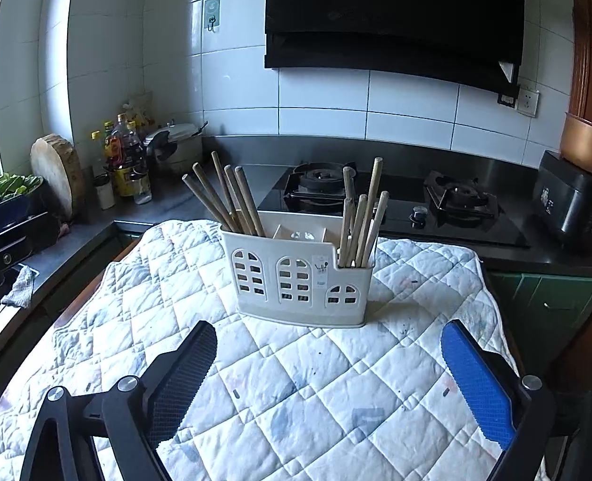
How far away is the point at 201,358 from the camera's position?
9.9cm

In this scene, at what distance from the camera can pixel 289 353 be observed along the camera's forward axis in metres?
0.36

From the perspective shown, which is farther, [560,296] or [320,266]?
[560,296]

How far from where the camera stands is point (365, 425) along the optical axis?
0.27 meters

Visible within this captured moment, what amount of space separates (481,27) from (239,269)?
101.2 cm

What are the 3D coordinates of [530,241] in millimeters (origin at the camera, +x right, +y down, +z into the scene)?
(639, 2, 607)

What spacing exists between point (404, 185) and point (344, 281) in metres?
0.69

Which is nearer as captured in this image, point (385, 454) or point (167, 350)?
point (385, 454)

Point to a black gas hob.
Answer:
(393, 206)

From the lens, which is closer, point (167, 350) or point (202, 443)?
point (202, 443)

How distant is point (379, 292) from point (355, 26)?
2.669 feet

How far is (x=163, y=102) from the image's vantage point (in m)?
1.09

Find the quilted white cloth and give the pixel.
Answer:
(309, 418)

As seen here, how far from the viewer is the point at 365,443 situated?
0.25m

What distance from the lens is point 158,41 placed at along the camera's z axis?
3.090 feet

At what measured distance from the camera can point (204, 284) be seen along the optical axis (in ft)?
1.59

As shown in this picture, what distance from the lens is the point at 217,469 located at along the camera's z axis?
223mm

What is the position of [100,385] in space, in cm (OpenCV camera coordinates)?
(-27.4, 19.4, 29.6)

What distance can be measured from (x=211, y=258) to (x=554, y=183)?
939mm
